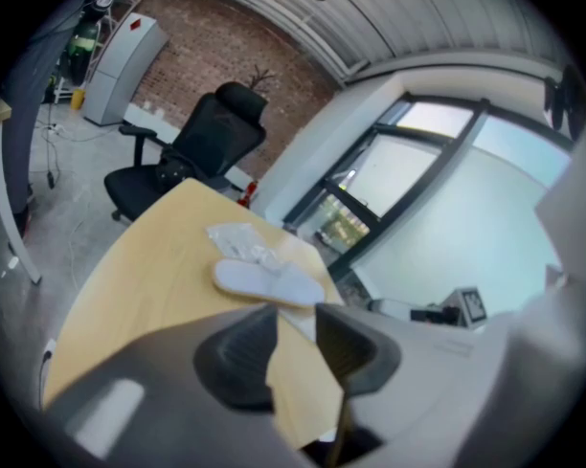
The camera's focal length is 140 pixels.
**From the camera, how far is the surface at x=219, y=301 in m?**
0.21 m

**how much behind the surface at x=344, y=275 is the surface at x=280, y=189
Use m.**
0.57 m

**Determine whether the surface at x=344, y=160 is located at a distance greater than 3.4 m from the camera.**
no

